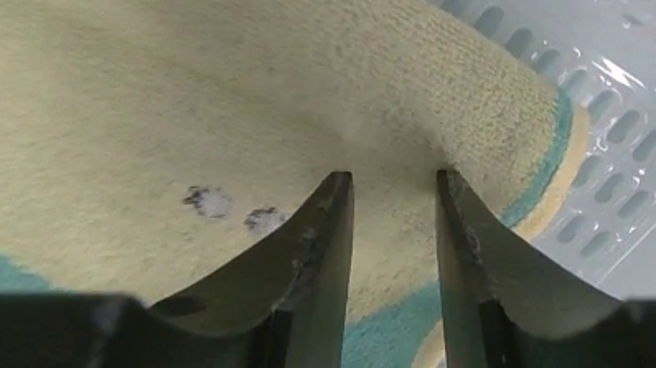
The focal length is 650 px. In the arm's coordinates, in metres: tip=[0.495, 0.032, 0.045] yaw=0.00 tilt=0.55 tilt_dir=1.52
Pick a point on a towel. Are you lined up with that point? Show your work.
Towel: pixel (124, 65)
Where the gripper would land: (396, 174)
Gap right in the picture ≈ -0.059 m
Gap up in the picture ≈ 0.029 m
Picture right, in the arm's axes = (cos(yaw), sin(yaw)) = (cos(0.00), sin(0.00)) = (1.000, 0.000)
Picture up, in the arm's axes = (-sin(yaw), cos(yaw)) = (0.000, 1.000)
Move = gap right · picture right + gap up · picture up = -0.059 · (1.000, 0.000) + 0.029 · (0.000, 1.000) = (-0.059, 0.029) m
New position = tip + move = (0.495, 0.032) + (-0.059, 0.029) = (0.436, 0.061) m
Length of the move = √((-0.059)² + 0.029²) = 0.066 m
Lined up (within 0.02 m)? 0.066 ≥ 0.02, so no
